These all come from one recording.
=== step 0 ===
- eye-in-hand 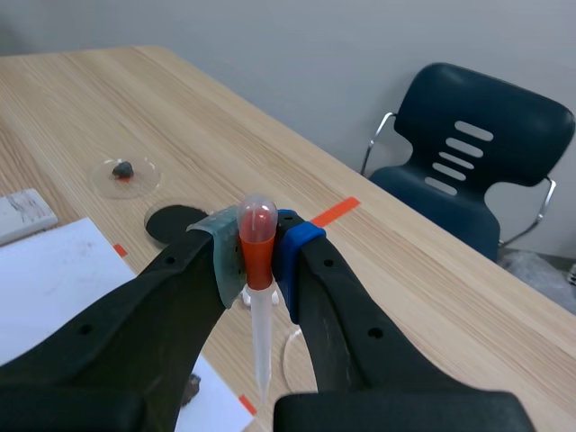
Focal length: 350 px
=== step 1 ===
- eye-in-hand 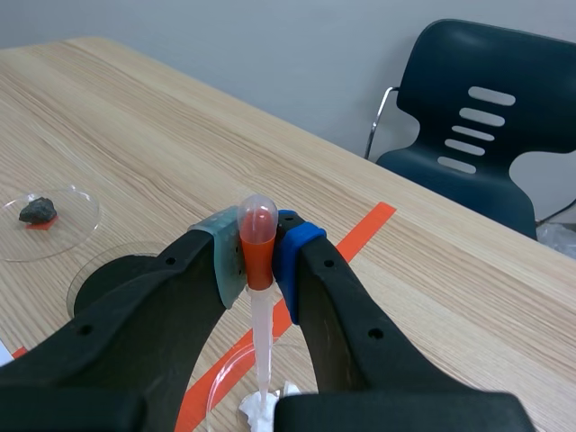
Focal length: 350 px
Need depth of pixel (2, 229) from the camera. Approx. 11.9 in
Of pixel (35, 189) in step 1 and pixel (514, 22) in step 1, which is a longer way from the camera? Pixel (514, 22) in step 1
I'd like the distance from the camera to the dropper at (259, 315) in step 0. Approx. 4.9 in
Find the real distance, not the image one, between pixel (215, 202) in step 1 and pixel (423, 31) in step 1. Approx. 29.9 in
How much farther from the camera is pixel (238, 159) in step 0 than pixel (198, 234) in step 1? 18.8 in
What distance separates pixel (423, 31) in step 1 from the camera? Approx. 33.3 in
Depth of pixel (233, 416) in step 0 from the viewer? Approx. 11.6 in
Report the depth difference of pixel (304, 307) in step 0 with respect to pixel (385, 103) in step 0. Approx. -40.5 in
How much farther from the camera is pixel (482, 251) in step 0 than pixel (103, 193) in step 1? 27.1 in
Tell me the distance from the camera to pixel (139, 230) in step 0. Approx. 16.7 in
